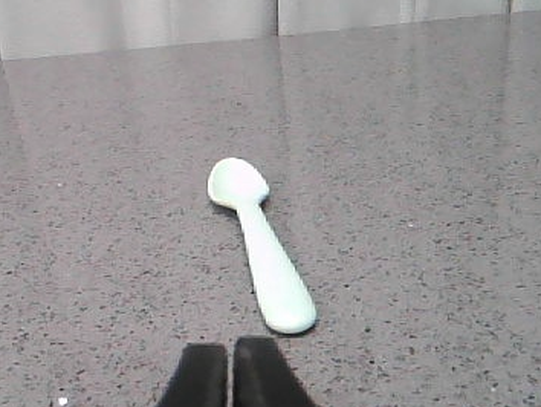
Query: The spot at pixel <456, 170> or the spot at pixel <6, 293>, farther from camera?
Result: spot at pixel <456, 170>
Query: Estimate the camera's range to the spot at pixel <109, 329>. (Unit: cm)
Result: 32
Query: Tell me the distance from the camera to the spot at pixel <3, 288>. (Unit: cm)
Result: 35
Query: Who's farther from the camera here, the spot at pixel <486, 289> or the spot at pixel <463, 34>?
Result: spot at pixel <463, 34>
